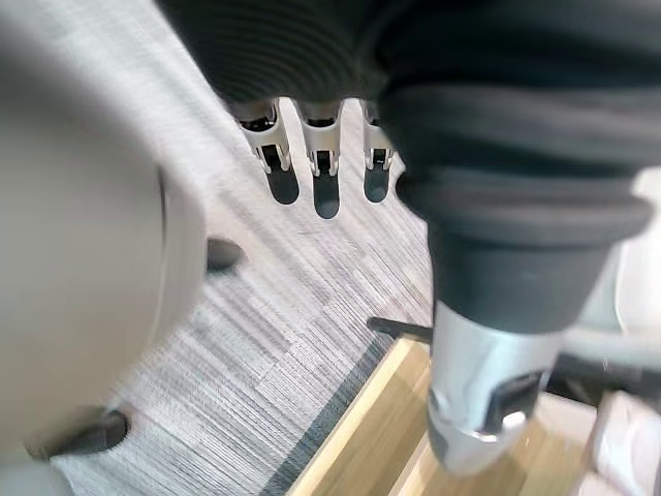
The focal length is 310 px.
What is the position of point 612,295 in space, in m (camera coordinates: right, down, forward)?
(0.511, 0.074, 0.582)

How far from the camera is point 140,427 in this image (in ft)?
1.557

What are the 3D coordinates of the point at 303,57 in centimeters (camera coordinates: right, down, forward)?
(-0.8, -4.2, 6.6)

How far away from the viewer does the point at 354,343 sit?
0.654m

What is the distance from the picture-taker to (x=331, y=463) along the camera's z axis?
50.7 centimetres

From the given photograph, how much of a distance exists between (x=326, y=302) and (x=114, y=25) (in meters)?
0.580

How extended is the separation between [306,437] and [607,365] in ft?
1.624

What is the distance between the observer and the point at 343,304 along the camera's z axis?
64.7 centimetres

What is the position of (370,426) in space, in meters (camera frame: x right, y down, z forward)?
(0.053, 0.295, 0.539)

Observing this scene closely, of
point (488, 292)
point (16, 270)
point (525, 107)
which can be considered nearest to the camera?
point (525, 107)

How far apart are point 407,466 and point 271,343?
0.295 meters

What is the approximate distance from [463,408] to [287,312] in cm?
53.0

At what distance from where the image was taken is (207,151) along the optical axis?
0.541m

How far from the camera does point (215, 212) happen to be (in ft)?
1.775

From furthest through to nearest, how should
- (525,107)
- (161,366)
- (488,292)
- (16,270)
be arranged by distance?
(161,366), (16,270), (488,292), (525,107)

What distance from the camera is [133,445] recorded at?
0.469 meters

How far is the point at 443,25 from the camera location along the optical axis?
0.144 ft

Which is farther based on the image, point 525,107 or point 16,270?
point 16,270

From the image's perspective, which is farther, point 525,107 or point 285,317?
point 285,317

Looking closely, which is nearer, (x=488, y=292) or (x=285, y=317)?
(x=488, y=292)

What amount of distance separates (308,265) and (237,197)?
0.182 meters

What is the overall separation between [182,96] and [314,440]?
2.181ft

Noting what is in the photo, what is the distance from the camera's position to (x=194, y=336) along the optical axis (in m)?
0.515
